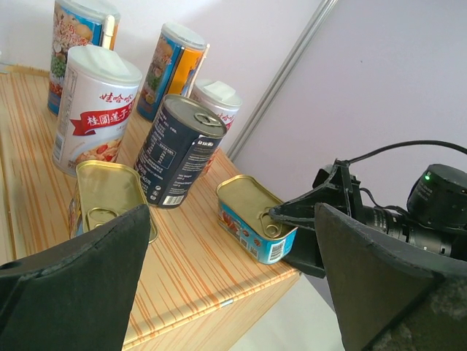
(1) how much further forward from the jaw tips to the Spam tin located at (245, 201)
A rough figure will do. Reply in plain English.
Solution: Along the gripper's pointing direction, the Spam tin located at (245, 201) lies ahead of the fingertips by 4 inches.
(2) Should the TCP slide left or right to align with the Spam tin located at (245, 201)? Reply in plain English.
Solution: To bring the tool in line with the Spam tin located at (245, 201), nudge it right.
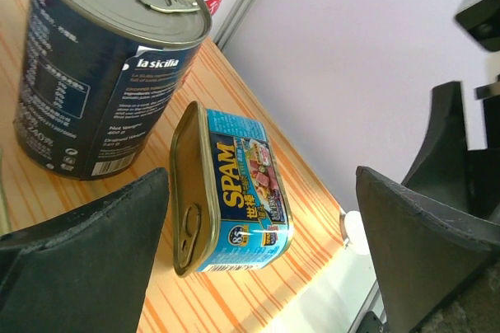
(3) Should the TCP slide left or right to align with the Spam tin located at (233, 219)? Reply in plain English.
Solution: To bring the tool in line with the Spam tin located at (233, 219), nudge it left.
